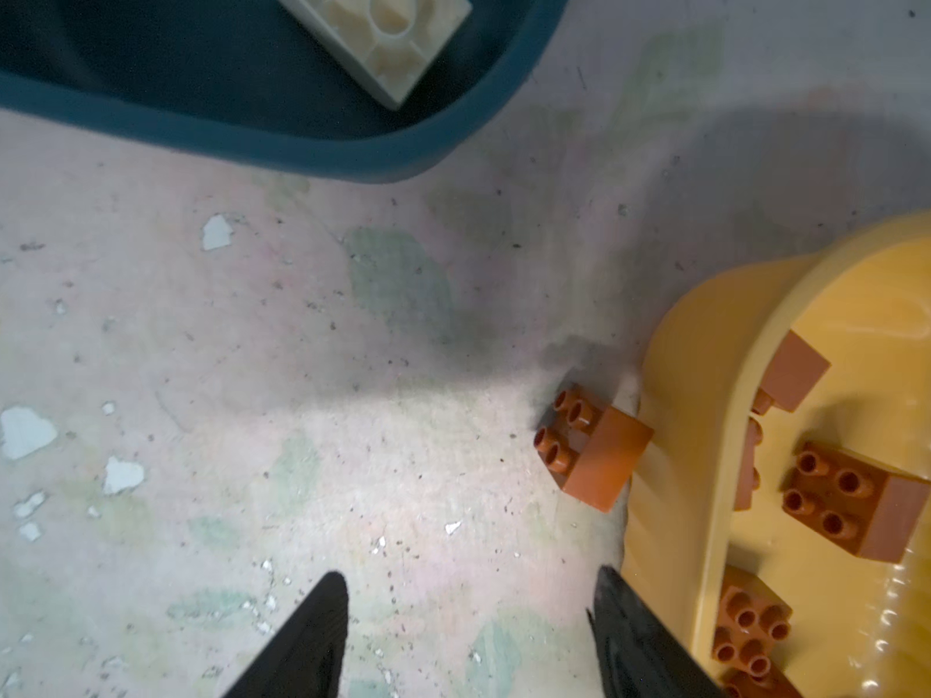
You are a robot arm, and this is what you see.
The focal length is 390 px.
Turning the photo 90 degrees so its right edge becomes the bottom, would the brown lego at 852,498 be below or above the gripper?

Below

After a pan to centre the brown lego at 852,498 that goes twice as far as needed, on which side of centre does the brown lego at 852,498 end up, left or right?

Left

